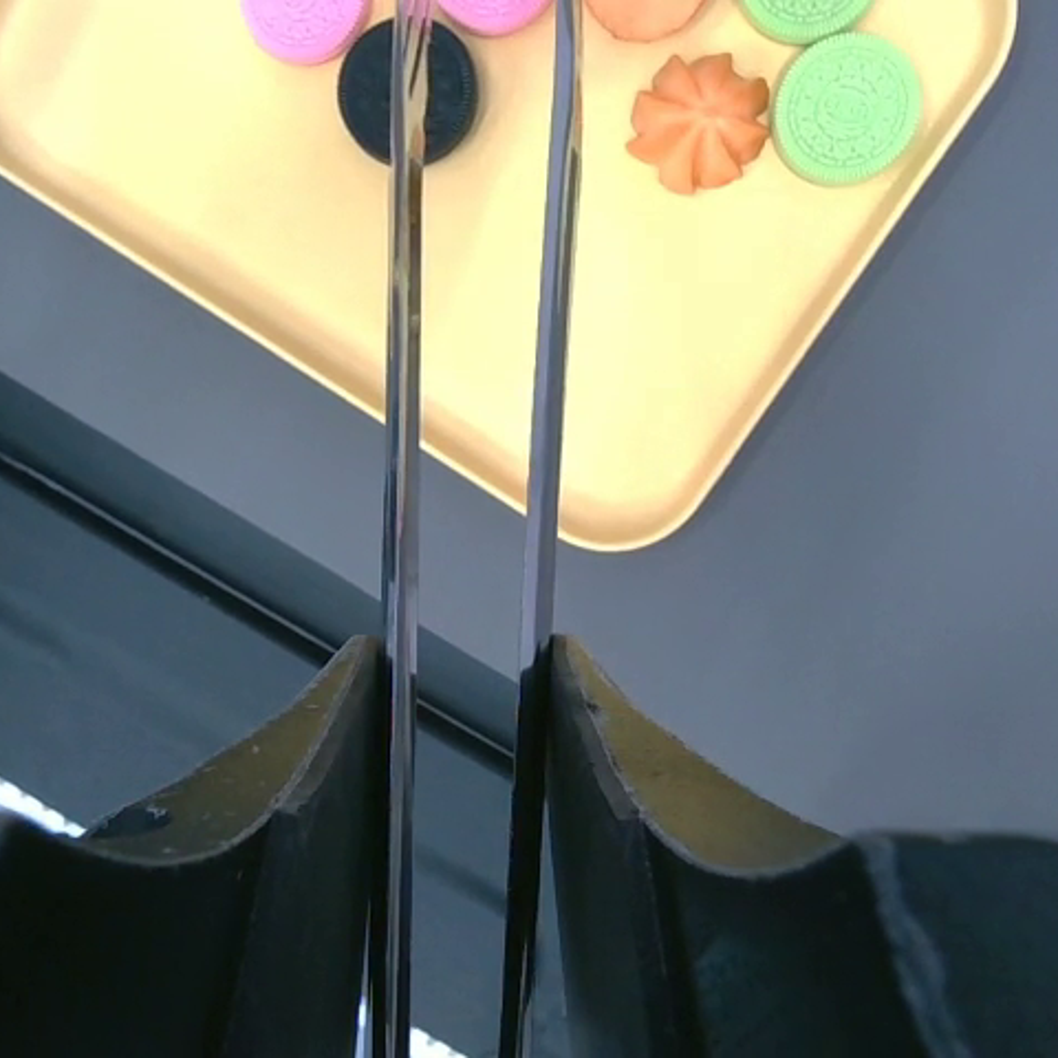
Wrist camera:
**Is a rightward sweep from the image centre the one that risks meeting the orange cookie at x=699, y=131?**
yes

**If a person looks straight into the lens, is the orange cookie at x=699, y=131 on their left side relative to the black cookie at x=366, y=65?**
yes

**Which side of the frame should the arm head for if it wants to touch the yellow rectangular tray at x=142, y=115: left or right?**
left

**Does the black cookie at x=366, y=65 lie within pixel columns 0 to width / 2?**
yes

